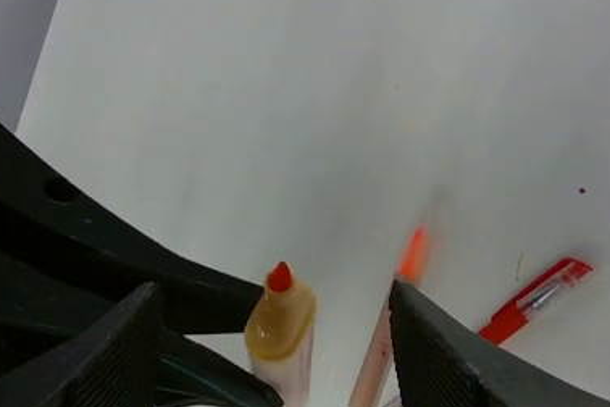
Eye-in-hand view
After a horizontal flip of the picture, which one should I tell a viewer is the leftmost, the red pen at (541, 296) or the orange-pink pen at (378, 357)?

the red pen

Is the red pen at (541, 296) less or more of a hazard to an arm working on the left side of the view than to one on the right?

less

